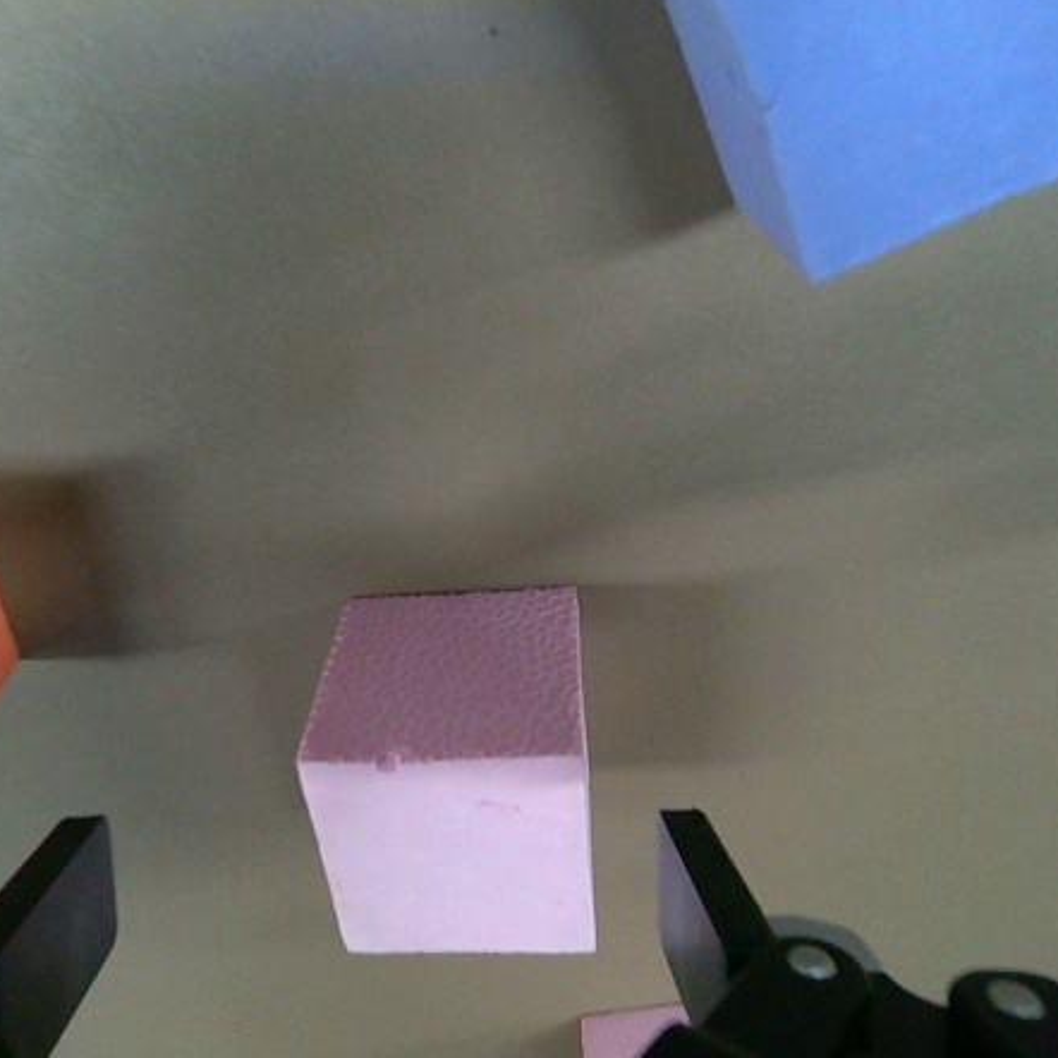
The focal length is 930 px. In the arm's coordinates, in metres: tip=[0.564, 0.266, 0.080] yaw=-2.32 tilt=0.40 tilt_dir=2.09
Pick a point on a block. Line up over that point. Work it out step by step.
Block: at (446, 736)
Going straight down, the gripper lands at: (410, 719)
Error right in the image ≈ 0.007 m
Error up in the image ≈ -0.003 m
Image right, in the arm's axes = (cos(yaw), sin(yaw)) = (cos(-2.32), sin(-2.32)) = (-0.681, -0.732)
Image up, in the arm's axes = (-sin(yaw), cos(yaw)) = (0.732, -0.681)
Move = error right * image right + error up * image up = 0.007 * (-0.681, -0.732) + (-0.003) * (0.732, -0.681) = (-0.007, -0.003) m
Goal = tip + move = (0.564, 0.266) + (-0.007, -0.003) = (0.557, 0.263) m
Distance to move = sqrt((-0.007)^2 + (-0.003)^2) = 0.008 m
Already lined up (within 0.02 m)? 0.008 < 0.02, so yes
